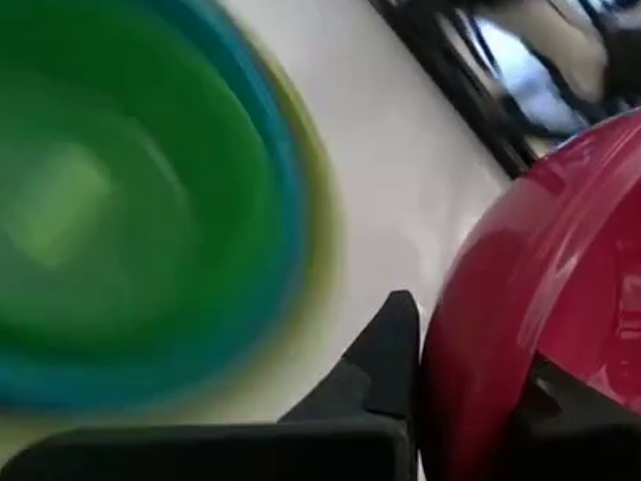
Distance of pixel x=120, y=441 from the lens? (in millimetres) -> about 37 millimetres
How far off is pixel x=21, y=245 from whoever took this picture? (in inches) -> about 8.3 inches
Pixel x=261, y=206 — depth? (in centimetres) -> about 21.8 centimetres
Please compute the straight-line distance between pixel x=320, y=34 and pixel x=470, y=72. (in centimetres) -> about 22.6 centimetres
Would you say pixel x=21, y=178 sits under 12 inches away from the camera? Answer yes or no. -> yes
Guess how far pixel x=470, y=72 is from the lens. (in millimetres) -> about 573 millimetres
